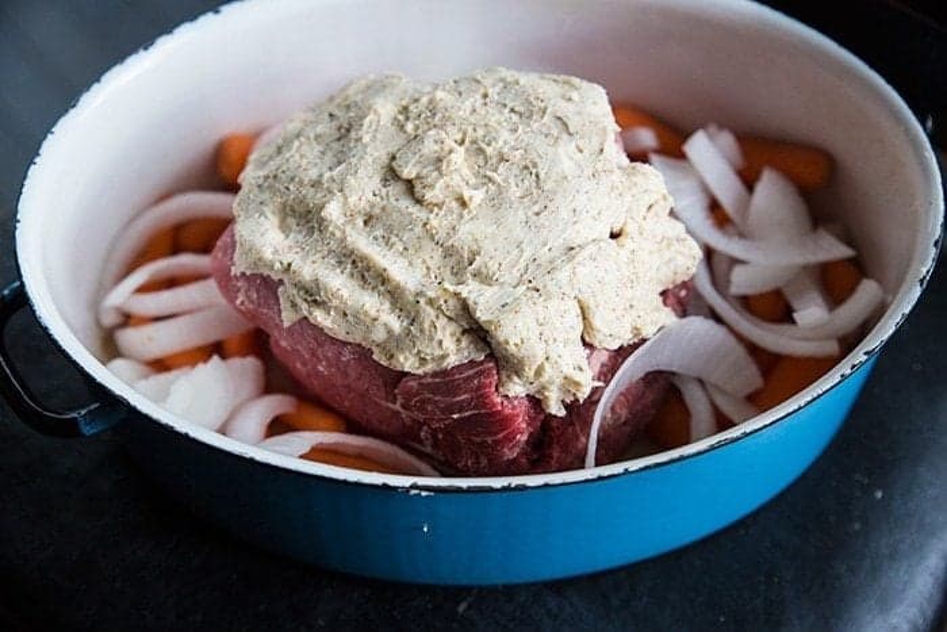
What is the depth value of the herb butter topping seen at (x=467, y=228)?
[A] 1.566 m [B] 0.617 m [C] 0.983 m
B
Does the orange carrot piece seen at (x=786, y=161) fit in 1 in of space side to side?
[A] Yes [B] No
A
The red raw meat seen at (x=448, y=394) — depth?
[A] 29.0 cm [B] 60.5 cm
B
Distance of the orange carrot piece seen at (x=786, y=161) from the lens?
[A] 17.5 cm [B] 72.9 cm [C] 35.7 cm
B
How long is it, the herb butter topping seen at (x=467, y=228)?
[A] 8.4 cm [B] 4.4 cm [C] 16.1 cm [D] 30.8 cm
C
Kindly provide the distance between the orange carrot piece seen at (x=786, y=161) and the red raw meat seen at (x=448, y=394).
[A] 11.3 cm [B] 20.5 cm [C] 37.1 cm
B
